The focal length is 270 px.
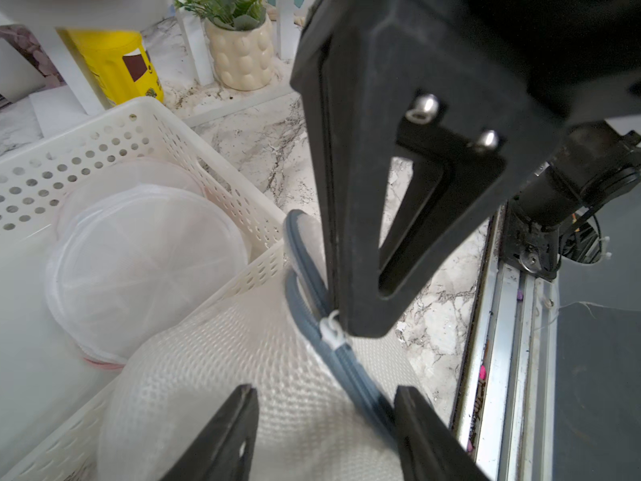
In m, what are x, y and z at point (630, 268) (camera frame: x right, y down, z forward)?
(0.440, 0.037, 0.372)

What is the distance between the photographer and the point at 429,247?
7.6 centimetres

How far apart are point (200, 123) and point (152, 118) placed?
0.101 meters

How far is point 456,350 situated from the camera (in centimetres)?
29.7

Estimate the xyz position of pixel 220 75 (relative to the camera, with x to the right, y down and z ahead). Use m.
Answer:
(-0.162, -0.249, 0.443)

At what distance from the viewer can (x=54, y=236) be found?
304 mm

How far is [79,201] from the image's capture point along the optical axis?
316mm

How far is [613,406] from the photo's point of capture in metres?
0.282

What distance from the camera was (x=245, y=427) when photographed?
0.079 m

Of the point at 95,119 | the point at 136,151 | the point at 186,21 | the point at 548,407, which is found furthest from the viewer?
the point at 186,21

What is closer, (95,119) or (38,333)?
(38,333)

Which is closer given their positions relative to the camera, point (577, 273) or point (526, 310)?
point (526, 310)

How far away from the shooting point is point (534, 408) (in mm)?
274

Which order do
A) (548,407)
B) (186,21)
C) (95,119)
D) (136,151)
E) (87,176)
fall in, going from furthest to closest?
(186,21), (136,151), (87,176), (95,119), (548,407)

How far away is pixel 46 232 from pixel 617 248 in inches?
29.44

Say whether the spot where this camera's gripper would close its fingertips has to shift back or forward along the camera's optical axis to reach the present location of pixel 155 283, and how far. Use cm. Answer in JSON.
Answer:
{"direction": "forward", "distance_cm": 17.7}

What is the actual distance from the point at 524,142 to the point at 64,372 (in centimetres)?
36.3

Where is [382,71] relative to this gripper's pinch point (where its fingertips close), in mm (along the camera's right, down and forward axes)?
(9, -78, -49)

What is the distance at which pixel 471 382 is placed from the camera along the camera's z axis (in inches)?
11.04

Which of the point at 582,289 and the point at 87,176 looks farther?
the point at 582,289

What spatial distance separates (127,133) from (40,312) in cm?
19.9

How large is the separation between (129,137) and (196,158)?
0.302ft

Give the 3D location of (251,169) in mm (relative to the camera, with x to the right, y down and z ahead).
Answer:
(-99, -96, 396)

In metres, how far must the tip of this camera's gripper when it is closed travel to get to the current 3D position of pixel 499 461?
0.271

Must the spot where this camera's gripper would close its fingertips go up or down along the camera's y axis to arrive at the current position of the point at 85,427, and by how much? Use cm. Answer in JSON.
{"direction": "down", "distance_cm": 6.4}

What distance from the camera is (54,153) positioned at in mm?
286

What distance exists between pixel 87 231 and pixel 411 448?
28.7 cm
